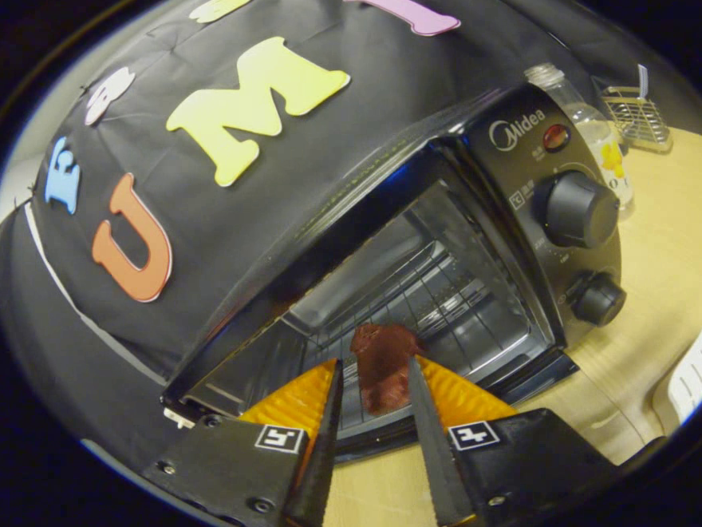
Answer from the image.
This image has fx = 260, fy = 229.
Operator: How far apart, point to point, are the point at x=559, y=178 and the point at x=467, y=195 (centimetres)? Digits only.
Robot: 4.5
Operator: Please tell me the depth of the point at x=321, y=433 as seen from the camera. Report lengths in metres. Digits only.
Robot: 0.072
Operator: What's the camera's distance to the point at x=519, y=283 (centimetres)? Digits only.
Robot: 10.7
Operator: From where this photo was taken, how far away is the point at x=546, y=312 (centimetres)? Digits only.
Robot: 11.3
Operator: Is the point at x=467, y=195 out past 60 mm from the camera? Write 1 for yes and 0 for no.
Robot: 1
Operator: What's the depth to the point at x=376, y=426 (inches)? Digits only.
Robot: 7.5
